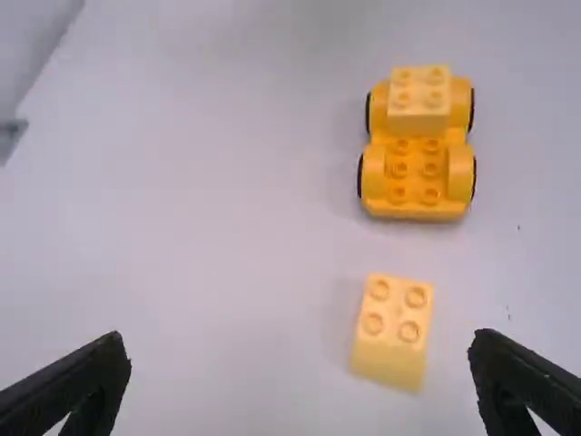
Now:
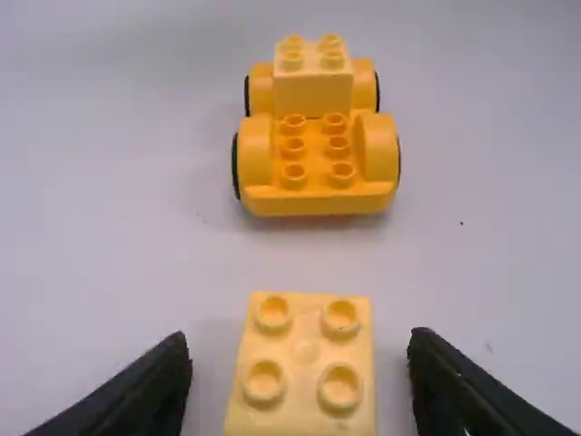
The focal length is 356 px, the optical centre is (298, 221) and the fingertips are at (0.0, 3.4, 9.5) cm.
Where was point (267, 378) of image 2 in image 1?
[375, 320]
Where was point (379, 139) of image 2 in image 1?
[459, 173]
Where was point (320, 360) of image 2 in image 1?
[402, 316]
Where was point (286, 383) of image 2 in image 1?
[384, 324]
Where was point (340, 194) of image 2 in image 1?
[428, 210]
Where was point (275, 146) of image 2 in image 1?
[387, 166]
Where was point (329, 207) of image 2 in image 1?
[420, 215]
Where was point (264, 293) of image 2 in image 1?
[376, 278]
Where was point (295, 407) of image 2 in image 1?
[388, 336]
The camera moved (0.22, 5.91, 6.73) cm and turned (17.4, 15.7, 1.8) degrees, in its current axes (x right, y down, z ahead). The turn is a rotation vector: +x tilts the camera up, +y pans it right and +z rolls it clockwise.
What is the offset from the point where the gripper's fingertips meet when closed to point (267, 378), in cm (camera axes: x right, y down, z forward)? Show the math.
Same point in image 1: (375, 320)
Lens distortion: small
Without the rotation = (375, 320) rotated by (-17.4, -15.7, -1.8) degrees = (285, 447)
Parallax in y = 447 - 378 = 69 px
Pixels from centre = 447 - 221 = 226 px
Depth = (focal length * move down - pixels from centre * move ahead) / parallax = (356 * 5.91 - 226 * 6.73) / 69 = (2103.96 - 1520.98) / 69 = 582.98 / 69 = 8.4 cm
Right of the camera = (x - centre x) * depth / focal length = (267 - 298) * 8.4 / 356 = -0.7 cm
Down from the camera = (y - centre y) * depth / focal length = (378 - 221) * 8.4 / 356 = 3.7 cm
Offset = (right, down, depth) - fingertips = (-0.7, 3.7, 8.4) - (0.0, 3.4, 9.5) = (-0.7, 0.3, -1.1) cm
Would closing now pinch that exact spot? yes
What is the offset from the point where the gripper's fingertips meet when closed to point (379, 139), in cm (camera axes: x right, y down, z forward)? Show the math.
Same point in image 1: (459, 173)
Lens distortion: small
Without the rotation = (459, 173) rotated by (-17.4, -15.7, -1.8) degrees = (352, 279)
Parallax in y = 279 - 139 = 140 px
Pixels from centre = 279 - 221 = 58 px
Depth = (focal length * move down - pixels from centre * move ahead) / parallax = (356 * 5.91 - 58 * 6.73) / 140 = (2103.96 - 390.34) / 140 = 1713.62 / 140 = 12.2 cm
Right of the camera = (x - centre x) * depth / focal length = (379 - 298) * 12.2 / 356 = 2.8 cm
Down from the camera = (y - centre y) * depth / focal length = (139 - 221) * 12.2 / 356 = -2.8 cm
Offset = (right, down, depth) - fingertips = (2.8, -2.8, 12.2) - (0.0, 3.4, 9.5) = (2.8, -6.2, 2.7) cm
Would closing now pinch that exact spot? no
